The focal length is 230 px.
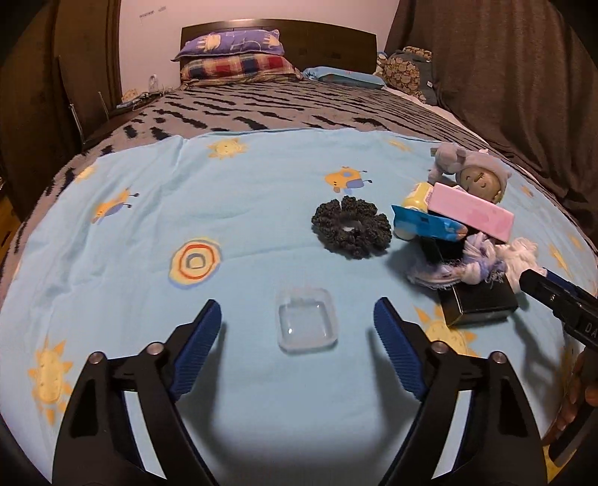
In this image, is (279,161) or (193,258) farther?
(279,161)

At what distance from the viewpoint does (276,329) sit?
0.129 m

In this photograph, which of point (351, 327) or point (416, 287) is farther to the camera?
point (416, 287)

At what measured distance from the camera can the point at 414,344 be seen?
0.072 metres

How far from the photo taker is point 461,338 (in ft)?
0.403

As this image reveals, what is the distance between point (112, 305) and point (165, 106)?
0.855m

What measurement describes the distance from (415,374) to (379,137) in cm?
41.2

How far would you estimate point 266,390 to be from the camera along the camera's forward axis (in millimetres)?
102

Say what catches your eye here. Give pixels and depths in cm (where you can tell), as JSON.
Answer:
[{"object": "clear plastic lid", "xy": [307, 323]}, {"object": "zebra-patterned blanket", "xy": [280, 108], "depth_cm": 53.3}]

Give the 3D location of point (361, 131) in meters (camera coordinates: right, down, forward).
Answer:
(0.123, -0.217, 0.409)

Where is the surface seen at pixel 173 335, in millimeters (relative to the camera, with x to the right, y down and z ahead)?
(-51, 38, 77)

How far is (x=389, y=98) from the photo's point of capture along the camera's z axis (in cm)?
104.2

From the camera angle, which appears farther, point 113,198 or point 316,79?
point 316,79

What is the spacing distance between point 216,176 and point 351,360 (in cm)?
23.3

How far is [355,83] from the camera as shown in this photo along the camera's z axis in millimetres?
1207

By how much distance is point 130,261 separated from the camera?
0.154 m

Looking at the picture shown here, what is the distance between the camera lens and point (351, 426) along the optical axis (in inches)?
3.47

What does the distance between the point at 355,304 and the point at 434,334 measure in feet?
0.199
